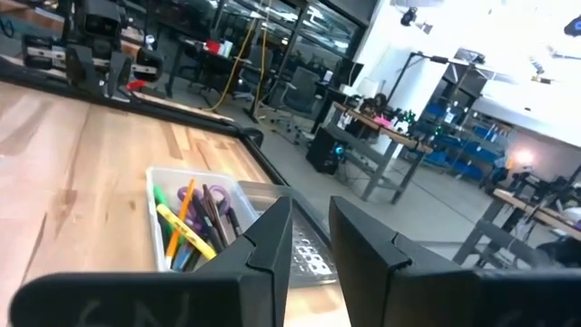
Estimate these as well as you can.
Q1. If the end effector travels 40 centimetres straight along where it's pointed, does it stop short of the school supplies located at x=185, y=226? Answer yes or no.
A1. No

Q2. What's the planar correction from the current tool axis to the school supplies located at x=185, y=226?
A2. Left by 0.126 metres, then down by 0.128 metres

